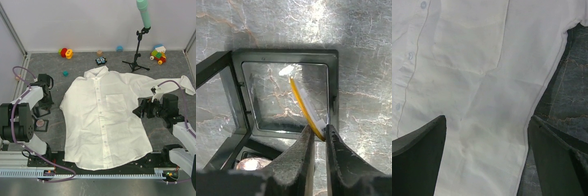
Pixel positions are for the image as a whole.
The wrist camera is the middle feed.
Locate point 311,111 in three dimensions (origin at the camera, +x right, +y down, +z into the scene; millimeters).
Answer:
(13, 9, 156)

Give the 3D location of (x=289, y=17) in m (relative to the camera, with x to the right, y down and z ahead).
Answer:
(-0.002, -0.048, 0.137)

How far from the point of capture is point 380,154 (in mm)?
171

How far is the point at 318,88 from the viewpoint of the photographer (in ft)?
0.507

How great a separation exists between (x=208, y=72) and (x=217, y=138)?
0.097 m

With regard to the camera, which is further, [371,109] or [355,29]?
[371,109]

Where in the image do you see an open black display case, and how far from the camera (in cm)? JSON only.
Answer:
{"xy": [334, 88], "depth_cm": 14.8}

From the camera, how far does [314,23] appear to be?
0.441 feet

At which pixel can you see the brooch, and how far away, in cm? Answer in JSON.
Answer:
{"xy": [303, 102], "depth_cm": 15.3}

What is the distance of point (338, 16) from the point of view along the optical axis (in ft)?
0.421

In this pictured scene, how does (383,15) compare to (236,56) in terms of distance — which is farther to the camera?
(236,56)

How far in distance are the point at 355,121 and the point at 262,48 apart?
0.083 meters

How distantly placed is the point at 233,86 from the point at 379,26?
103mm

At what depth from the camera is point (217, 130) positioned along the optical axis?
0.207m

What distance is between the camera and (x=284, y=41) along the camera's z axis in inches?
5.73

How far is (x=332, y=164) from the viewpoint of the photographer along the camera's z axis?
83 mm

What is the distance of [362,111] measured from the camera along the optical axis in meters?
0.156

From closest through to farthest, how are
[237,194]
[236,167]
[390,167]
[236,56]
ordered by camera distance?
[237,194] → [236,56] → [390,167] → [236,167]

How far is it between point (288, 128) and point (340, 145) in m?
0.083
